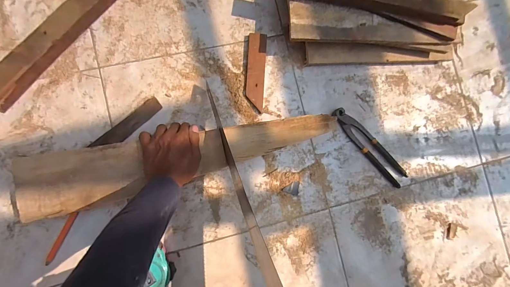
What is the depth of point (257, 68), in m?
0.547
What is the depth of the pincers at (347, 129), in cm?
56.9
